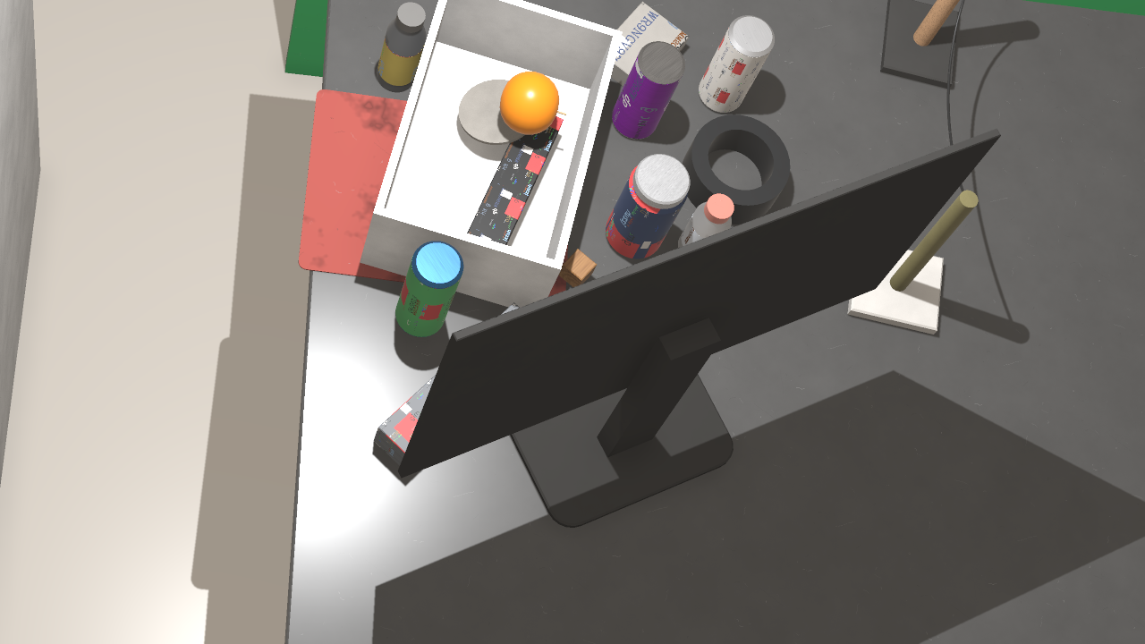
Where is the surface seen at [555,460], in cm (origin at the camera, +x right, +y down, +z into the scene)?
(-1.8, 14.4, 219.2)

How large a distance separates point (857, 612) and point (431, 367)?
51.6 cm

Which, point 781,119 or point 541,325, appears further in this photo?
point 781,119

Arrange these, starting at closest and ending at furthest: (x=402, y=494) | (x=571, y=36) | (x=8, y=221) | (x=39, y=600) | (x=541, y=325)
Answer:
(x=541, y=325), (x=402, y=494), (x=571, y=36), (x=8, y=221), (x=39, y=600)

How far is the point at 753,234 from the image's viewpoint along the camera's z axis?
1818mm

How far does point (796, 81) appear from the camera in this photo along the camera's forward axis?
2.455m

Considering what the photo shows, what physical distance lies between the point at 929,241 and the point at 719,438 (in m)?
0.308

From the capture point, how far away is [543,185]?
2325 mm

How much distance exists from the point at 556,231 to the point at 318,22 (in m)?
0.931

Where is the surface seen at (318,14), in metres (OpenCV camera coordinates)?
(-0.366, -0.441, 3.021)

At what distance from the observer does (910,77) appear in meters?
2.483

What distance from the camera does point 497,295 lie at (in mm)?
2241

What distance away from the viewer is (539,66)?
93.24 inches

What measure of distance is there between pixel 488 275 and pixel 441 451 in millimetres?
280

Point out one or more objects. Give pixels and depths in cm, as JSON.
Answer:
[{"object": "can", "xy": [648, 89], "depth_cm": 227.7}, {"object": "monitor", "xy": [665, 342], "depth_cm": 197.0}]

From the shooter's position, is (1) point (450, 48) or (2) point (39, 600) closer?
(1) point (450, 48)

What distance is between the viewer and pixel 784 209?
1.816 metres

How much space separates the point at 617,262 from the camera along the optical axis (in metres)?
2.311
